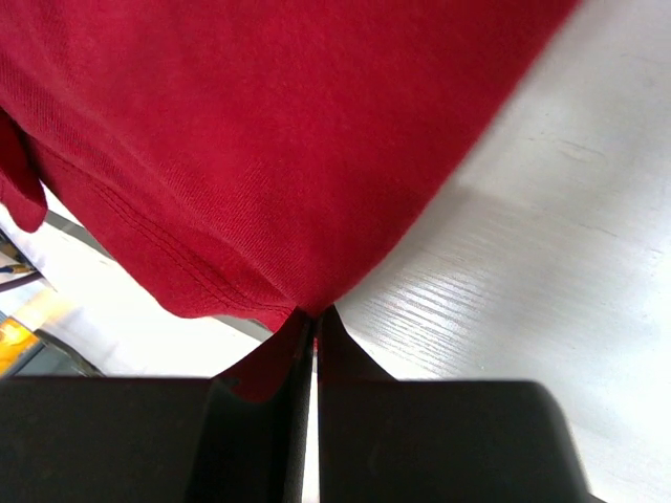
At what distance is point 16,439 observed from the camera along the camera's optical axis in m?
0.030

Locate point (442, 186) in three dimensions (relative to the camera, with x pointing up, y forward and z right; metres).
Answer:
(0.015, 0.087, 0.023)

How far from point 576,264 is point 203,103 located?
9.2 cm

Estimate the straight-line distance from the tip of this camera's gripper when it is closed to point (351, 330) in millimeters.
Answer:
17

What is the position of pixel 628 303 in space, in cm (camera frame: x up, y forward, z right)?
(-1.0, 8.5, 6.1)

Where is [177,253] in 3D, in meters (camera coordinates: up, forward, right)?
(0.002, 0.164, -0.063)

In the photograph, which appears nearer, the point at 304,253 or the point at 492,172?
the point at 492,172

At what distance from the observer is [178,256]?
0.164 meters

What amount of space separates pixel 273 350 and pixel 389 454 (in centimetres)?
6.7

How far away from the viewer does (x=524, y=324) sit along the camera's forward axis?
106 millimetres

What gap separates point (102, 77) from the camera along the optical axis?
11.0 cm

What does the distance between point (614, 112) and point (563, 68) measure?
0.010m

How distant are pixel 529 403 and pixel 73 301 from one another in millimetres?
433

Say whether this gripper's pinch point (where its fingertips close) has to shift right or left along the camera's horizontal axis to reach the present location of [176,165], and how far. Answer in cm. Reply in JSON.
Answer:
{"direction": "left", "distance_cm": 3.9}

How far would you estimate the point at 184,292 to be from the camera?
17.2 centimetres

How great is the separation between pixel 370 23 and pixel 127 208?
0.133 metres

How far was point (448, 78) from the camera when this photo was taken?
0.068 metres

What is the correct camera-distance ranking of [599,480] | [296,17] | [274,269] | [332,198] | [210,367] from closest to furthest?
[296,17], [332,198], [274,269], [599,480], [210,367]

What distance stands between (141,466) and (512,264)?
8.5cm

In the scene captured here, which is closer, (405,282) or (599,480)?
(405,282)

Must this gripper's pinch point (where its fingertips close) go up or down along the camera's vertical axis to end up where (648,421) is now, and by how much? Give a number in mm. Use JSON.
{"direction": "down", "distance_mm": 27}

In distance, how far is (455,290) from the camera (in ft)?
0.358

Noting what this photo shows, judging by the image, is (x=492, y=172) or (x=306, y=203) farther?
(x=306, y=203)

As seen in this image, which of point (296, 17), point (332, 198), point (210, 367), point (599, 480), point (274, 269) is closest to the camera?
point (296, 17)

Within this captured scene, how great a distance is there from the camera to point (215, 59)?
0.088 metres

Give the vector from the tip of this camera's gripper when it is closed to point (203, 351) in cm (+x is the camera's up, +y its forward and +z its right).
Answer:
(-4.8, 13.2, -8.4)

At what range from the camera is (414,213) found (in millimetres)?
92
